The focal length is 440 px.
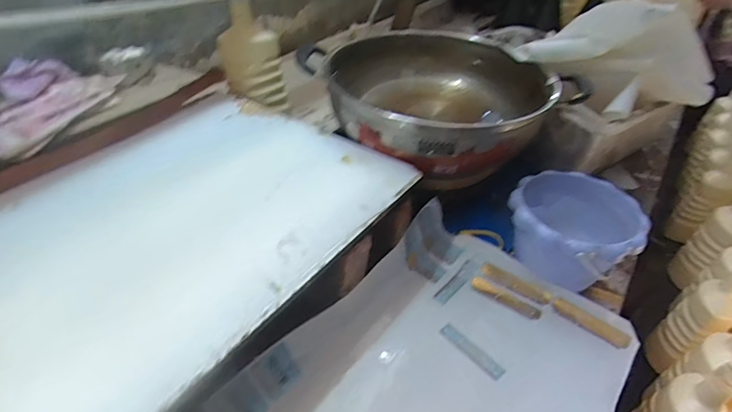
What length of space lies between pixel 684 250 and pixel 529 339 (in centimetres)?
61.0

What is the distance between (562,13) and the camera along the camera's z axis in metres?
1.091

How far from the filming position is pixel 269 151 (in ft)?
1.905

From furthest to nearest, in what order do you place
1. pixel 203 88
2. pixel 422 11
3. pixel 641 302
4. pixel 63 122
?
pixel 422 11 > pixel 641 302 > pixel 203 88 > pixel 63 122

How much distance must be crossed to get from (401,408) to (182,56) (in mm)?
853

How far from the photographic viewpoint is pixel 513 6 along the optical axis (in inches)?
44.32

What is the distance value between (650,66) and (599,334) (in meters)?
0.463

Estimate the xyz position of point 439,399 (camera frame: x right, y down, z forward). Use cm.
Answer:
(7.8, 20.4, 46.8)

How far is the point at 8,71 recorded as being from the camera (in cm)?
65.5

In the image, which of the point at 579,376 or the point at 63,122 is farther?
the point at 63,122

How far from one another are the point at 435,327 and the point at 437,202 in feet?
0.591

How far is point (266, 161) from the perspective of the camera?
0.564m

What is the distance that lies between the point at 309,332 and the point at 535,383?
25.7cm

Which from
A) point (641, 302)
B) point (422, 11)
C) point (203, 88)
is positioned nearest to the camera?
point (203, 88)

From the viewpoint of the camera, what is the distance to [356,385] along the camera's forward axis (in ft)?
1.541

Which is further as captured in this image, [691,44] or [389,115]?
[691,44]

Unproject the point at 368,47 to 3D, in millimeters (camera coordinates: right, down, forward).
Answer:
(4, -249, 699)

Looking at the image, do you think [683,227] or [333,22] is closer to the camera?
[683,227]

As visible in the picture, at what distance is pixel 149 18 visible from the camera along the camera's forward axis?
84.8 cm

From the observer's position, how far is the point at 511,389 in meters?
0.482

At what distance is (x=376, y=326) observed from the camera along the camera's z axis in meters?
0.510

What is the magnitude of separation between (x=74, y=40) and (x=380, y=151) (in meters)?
0.584

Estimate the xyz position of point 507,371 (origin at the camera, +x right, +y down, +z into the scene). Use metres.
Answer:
(0.158, 0.184, 0.496)
